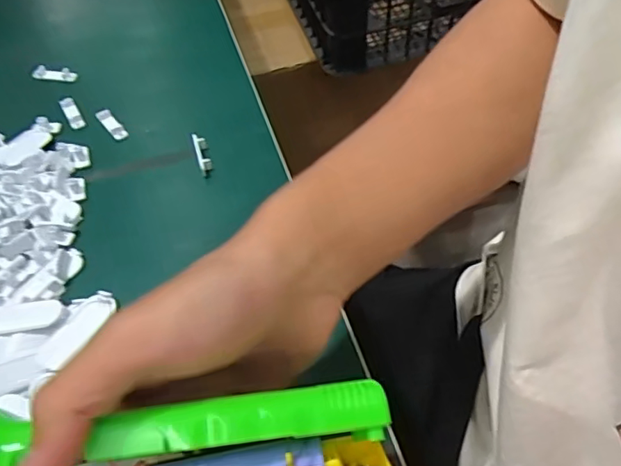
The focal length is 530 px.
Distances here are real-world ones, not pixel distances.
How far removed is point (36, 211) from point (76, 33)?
21.6 centimetres

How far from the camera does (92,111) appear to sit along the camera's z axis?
16.40 inches

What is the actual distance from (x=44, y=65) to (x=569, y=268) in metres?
0.43

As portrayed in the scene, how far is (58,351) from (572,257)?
262mm

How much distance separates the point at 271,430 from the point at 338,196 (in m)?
0.10

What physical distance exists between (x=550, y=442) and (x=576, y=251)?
0.11m

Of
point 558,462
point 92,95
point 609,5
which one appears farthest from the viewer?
point 92,95

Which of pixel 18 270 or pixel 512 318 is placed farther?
pixel 18 270

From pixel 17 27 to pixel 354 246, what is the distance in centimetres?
43.4

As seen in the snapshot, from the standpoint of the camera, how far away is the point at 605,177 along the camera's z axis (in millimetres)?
207

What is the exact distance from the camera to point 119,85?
0.44m

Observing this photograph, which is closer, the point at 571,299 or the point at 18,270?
the point at 571,299

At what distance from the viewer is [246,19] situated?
84.9 cm

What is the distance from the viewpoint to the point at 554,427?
0.878ft

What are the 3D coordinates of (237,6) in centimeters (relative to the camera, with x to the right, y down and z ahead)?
(-11.9, -36.8, 86.6)

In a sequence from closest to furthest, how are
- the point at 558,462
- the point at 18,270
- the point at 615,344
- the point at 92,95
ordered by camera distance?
the point at 615,344, the point at 558,462, the point at 18,270, the point at 92,95

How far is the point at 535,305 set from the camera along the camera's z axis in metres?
0.24

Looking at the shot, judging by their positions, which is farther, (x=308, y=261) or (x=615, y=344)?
(x=615, y=344)

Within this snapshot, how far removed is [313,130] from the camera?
101.6 centimetres

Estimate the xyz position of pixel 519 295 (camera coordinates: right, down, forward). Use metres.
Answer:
(0.094, 0.028, 0.241)

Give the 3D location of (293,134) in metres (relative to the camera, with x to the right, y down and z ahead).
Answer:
(-0.033, -0.187, 1.013)

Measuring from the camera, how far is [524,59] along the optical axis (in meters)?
0.28

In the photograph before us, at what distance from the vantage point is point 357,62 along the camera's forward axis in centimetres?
77.0
